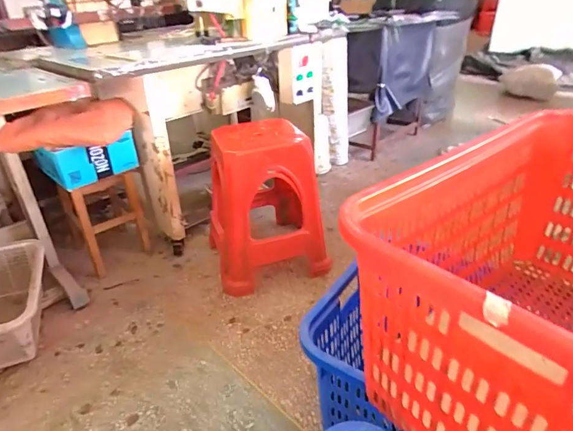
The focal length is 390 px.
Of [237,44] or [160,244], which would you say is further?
[160,244]

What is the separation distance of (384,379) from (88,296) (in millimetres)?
1159

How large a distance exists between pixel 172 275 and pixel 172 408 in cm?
57.9

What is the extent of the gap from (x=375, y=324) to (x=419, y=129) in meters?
2.462

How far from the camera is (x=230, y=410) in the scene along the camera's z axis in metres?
1.009

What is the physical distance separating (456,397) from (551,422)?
3.87 inches

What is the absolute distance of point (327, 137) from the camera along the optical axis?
2.187 m

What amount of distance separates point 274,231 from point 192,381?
724mm

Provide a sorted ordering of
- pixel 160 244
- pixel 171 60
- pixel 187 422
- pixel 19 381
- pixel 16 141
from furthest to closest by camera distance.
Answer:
pixel 160 244 > pixel 171 60 > pixel 16 141 > pixel 19 381 > pixel 187 422

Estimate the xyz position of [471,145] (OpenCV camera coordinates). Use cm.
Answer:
(30.8, -11.7, 67.2)

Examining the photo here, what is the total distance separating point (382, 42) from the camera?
2.069m

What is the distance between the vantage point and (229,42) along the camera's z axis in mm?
1505

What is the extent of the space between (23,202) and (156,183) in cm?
48.4

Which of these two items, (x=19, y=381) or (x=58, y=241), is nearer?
(x=19, y=381)

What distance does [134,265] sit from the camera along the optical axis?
1.592 metres

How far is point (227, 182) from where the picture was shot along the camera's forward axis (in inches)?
51.08

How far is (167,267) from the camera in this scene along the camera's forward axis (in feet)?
5.070

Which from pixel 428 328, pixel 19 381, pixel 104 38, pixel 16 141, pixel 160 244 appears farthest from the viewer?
pixel 104 38

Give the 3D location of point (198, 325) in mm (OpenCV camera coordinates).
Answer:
(-286, 357, 1264)

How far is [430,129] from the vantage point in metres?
2.749

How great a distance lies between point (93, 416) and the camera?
0.997m

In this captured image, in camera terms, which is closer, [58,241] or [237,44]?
[237,44]

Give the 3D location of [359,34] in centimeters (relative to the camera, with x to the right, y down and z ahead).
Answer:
(37.5, -92.9, 202.9)
